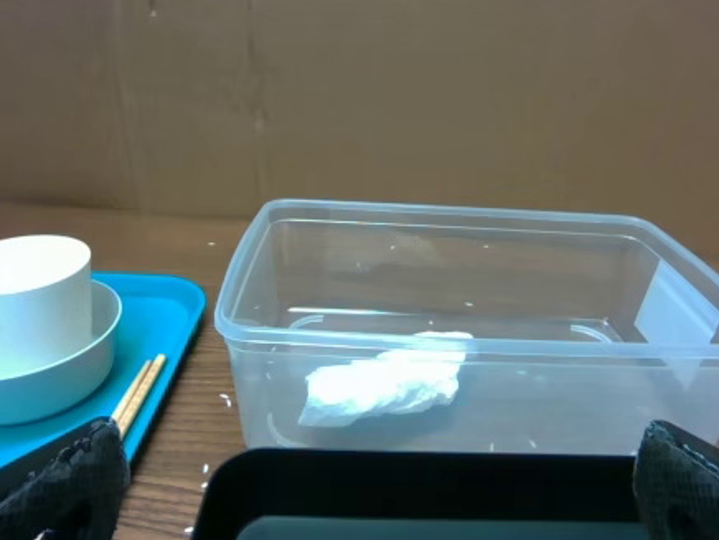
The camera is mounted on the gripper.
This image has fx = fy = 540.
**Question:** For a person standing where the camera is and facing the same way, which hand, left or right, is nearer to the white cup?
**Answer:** left

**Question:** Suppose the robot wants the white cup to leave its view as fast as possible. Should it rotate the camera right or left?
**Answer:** right

